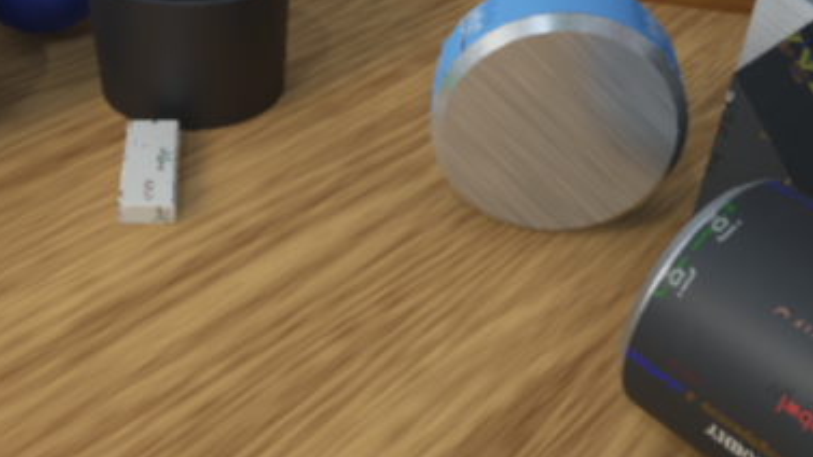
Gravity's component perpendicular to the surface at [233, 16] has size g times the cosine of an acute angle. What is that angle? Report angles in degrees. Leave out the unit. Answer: 89
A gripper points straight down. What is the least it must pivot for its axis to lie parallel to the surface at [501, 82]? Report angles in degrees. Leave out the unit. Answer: 0
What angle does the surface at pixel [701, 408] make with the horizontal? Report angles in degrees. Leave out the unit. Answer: 88
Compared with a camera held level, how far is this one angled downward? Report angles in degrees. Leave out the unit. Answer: 37
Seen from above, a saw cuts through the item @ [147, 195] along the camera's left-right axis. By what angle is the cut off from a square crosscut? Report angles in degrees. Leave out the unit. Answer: 11
